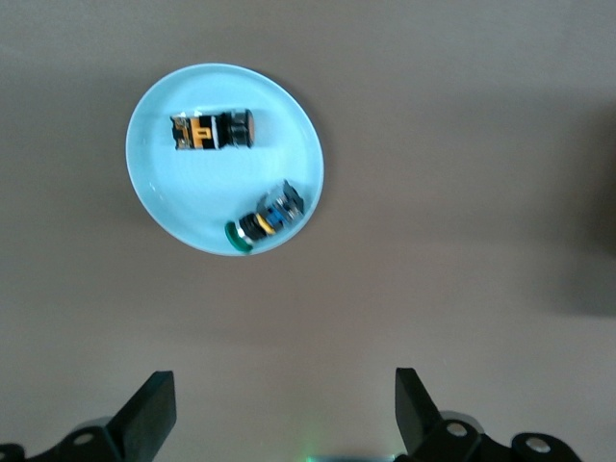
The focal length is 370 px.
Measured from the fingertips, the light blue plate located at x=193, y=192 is 26.4 centimetres away.
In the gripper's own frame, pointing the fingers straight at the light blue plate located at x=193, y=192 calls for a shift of 10.9 centimetres left and 8.7 centimetres up.
